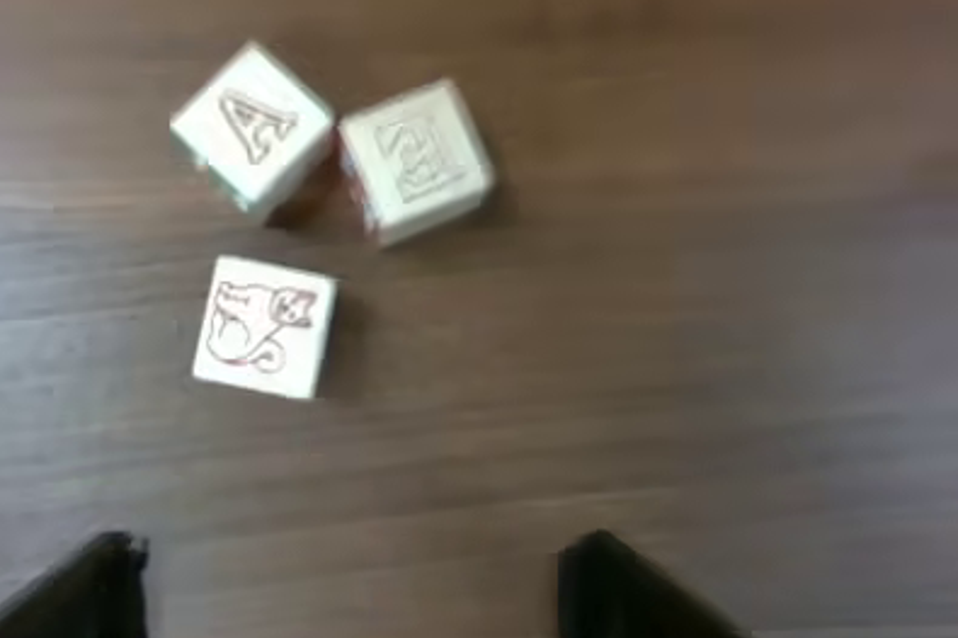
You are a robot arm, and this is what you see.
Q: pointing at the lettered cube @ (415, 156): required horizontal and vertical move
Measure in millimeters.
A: Adjust 13mm to the right and 18mm up.
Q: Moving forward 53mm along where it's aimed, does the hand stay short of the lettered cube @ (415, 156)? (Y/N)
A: Y.
